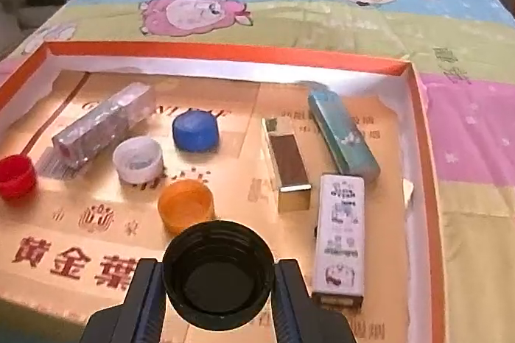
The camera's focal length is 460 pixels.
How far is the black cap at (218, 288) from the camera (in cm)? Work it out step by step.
Real span ≈ 3.1 cm
Edge pixels: (218, 220), (218, 330)
Apparent span = 330 − 220 = 110 px
Depth = focal length × real span ÷ apparent span = 460 × 3.1 ÷ 110 = 13.0 cm
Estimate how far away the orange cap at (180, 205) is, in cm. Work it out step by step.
Real span ≈ 3.0 cm
Edge pixels: (160, 214), (211, 192)
Apparent span = √((211 − 160)² + (214 − 192)²) = 56 px
Depth = focal length × real span ÷ apparent span = 460 × 3.0 ÷ 56 = 24.6 cm
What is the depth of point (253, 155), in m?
0.283
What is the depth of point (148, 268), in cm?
11.3
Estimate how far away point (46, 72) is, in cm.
36.7
